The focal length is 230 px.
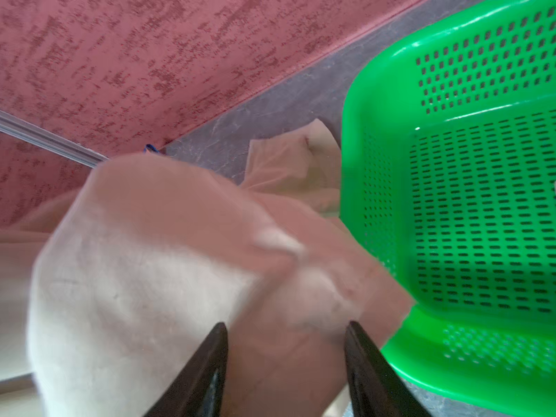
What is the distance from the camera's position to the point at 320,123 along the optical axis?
0.355m

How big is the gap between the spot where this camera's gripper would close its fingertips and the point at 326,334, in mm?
20

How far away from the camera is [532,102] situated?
0.221 metres

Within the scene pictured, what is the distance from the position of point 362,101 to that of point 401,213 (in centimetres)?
12.1

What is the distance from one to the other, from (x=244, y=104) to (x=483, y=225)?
44.7 cm

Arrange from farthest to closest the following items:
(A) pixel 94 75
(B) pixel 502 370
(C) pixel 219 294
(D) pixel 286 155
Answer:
(A) pixel 94 75, (D) pixel 286 155, (B) pixel 502 370, (C) pixel 219 294

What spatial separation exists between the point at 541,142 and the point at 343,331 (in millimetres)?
264

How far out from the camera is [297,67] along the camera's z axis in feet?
1.435

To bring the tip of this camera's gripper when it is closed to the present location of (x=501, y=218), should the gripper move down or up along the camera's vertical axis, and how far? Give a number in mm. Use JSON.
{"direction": "up", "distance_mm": 40}

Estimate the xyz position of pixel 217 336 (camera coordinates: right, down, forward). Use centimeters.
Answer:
(-2.1, 4.3, 8.5)

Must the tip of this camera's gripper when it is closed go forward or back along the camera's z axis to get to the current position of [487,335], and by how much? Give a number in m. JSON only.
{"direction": "forward", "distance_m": 0.089}

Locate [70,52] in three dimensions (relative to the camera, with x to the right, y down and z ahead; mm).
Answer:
(-386, -272, 437)

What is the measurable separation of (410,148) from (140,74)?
1.697 feet

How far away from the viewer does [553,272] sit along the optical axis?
18.7cm

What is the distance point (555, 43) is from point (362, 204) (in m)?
0.197

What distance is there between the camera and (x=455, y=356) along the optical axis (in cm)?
16.3

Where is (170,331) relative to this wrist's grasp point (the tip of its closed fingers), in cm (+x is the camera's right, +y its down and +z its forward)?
(-4.8, 0.2, 1.0)

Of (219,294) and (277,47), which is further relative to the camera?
(277,47)

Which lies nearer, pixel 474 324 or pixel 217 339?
pixel 217 339

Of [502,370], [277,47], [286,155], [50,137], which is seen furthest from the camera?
[50,137]

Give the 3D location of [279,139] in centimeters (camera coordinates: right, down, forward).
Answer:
(0.3, -11.1, 39.9)

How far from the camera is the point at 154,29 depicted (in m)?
0.393

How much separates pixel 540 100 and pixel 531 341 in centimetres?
20.4

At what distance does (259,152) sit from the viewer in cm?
42.1

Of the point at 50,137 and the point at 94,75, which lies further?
the point at 50,137

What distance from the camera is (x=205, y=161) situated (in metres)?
0.520

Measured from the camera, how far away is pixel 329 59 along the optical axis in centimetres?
39.6
